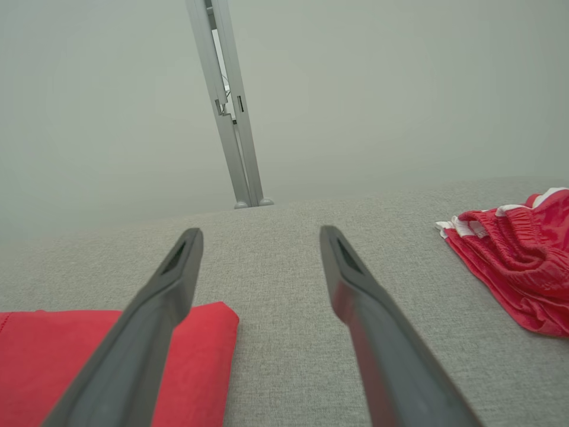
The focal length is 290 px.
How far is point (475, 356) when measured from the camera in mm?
216

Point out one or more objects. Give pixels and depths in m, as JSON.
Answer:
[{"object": "crumpled clothing", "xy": [535, 267], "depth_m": 0.239}, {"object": "garment", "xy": [50, 355], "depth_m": 0.208}]

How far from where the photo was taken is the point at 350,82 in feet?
2.080

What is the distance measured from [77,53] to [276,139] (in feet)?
1.623

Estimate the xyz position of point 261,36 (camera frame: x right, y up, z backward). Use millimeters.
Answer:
(-47, 362, -592)

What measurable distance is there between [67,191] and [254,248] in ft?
2.420

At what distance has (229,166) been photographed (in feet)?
2.401

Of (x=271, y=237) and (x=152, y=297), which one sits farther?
(x=271, y=237)

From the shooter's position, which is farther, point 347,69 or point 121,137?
point 121,137

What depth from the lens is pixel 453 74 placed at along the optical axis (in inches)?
24.63

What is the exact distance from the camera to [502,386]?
0.197 metres

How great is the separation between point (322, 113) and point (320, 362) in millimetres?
559

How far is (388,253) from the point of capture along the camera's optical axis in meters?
0.319

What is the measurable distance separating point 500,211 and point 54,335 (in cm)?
42.1

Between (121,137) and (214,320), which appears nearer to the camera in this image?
(214,320)

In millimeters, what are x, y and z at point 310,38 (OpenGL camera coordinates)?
(52, 352, -595)

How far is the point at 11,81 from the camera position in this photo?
0.629 meters

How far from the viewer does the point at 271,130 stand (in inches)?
27.06
